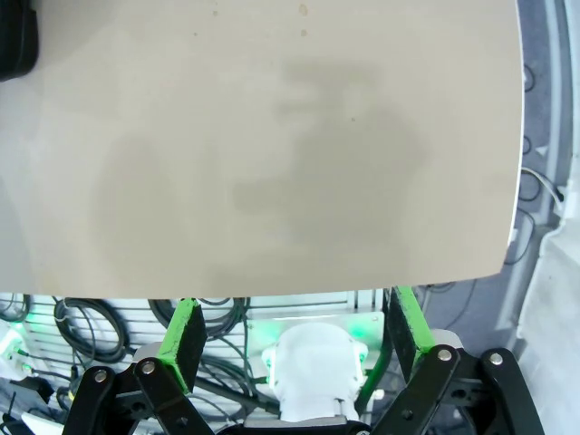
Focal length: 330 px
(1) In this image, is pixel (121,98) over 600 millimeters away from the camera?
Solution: Nope
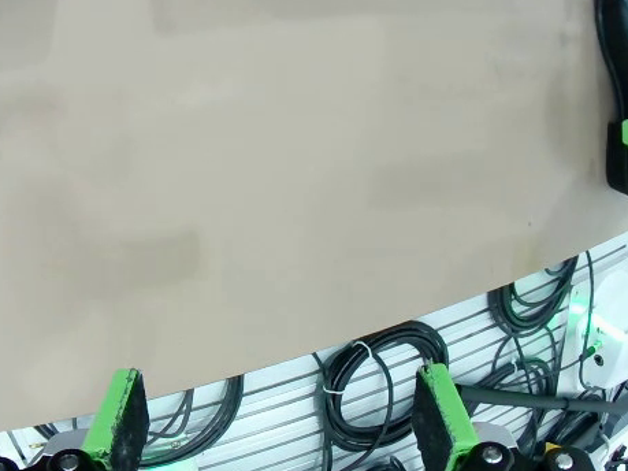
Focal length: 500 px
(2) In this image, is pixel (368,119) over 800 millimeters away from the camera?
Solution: Nope
